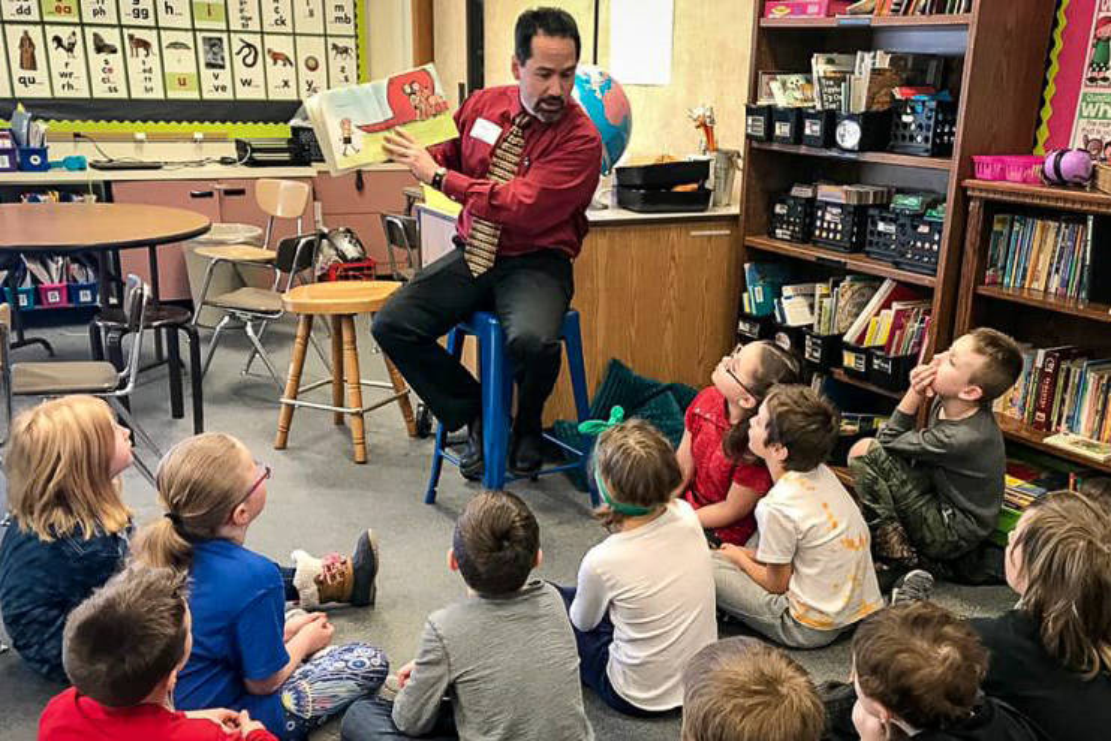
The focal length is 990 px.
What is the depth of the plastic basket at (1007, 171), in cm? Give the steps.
Opposite edges: (971, 168), (1041, 169)
Actual size ≈ 20.0 cm
Apparent size = √((1041 - 971)² + (169 - 168)²) = 70 px
Depth = focal length × actual size / apparent size = 990 × 20.0 / 70 = 282.9 cm
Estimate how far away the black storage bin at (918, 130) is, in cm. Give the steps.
Opposite edges: (891, 126), (956, 126)
Actual size ≈ 20.1 cm
Apparent size = 956 - 891 = 65 px
Depth = focal length × actual size / apparent size = 990 × 20.1 / 65 = 306.1 cm
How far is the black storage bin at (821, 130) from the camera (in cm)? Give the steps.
Opposite edges: (819, 109), (819, 148)
Actual size ≈ 13.1 cm
Apparent size = 148 - 109 = 39 px
Depth = focal length × actual size / apparent size = 990 × 13.1 / 39 = 332.5 cm
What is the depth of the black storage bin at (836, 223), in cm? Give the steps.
Opposite edges: (813, 224), (865, 230)
Actual size ≈ 18.3 cm
Apparent size = √((865 - 813)² + (230 - 224)²) = 52 px
Depth = focal length × actual size / apparent size = 990 × 18.3 / 52 = 348.4 cm
